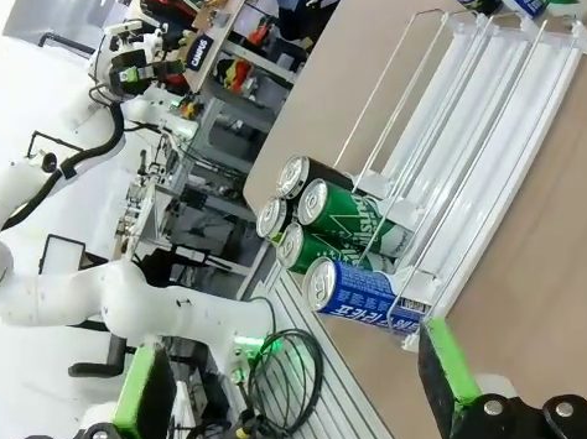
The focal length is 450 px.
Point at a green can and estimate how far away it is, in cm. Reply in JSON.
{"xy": [338, 213], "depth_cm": 46.0}
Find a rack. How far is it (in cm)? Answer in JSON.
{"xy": [451, 177], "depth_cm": 50.4}
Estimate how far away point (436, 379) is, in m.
0.117
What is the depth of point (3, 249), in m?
0.752
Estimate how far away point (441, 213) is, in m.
0.500
